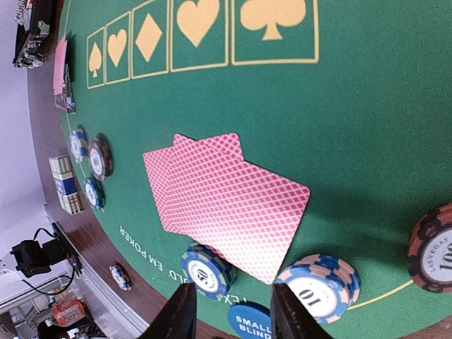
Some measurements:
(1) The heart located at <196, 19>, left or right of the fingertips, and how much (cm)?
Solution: About 2.0 centimeters to the left, I think.
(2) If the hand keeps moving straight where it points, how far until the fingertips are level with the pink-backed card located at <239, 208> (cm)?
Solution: It's 4.7 centimeters.
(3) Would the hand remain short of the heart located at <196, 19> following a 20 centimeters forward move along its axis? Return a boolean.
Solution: false
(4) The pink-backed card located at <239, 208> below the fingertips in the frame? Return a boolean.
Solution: False.
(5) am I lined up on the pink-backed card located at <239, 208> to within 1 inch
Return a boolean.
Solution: true
